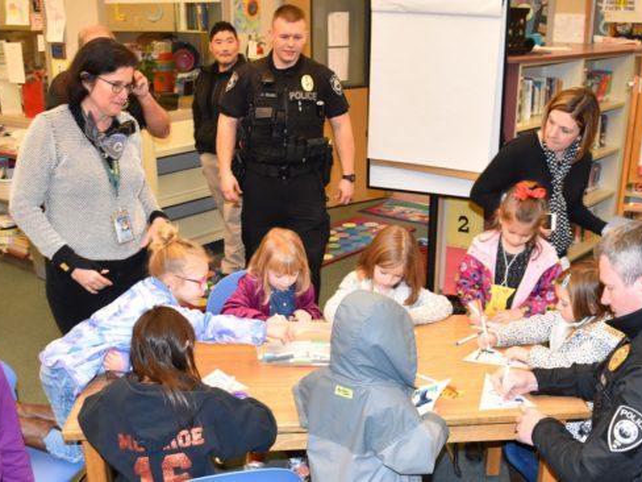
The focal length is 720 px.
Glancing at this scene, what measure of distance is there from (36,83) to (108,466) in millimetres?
3829

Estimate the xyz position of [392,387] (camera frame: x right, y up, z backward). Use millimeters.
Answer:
(195, -398, -1958)

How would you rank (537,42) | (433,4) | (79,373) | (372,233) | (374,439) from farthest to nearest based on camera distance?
(372,233) → (537,42) → (433,4) → (79,373) → (374,439)

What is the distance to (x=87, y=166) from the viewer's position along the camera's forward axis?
2.64m

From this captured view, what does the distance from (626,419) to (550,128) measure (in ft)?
5.64

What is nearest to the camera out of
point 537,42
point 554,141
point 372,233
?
point 554,141

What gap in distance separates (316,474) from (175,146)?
11.9ft

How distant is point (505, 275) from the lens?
3.10 m

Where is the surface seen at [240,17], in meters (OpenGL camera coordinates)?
(-0.63, 1.73, -5.67)

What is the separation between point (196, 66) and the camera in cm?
593

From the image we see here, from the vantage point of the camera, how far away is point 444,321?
2.84 m

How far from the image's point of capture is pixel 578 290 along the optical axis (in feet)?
8.00

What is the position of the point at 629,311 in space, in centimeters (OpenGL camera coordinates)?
(84, -19, -193)

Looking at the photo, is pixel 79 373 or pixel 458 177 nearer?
pixel 79 373

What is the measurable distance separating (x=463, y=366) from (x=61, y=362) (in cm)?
130

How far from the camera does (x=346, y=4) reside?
6680mm

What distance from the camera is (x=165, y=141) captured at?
525cm

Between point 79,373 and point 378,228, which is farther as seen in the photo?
point 378,228

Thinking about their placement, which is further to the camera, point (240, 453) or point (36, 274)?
point (36, 274)

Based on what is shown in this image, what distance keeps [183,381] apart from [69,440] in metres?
0.47

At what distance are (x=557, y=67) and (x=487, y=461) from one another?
2.92 m

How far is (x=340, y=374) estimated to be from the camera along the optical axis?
1.99 meters

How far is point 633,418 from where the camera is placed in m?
1.75
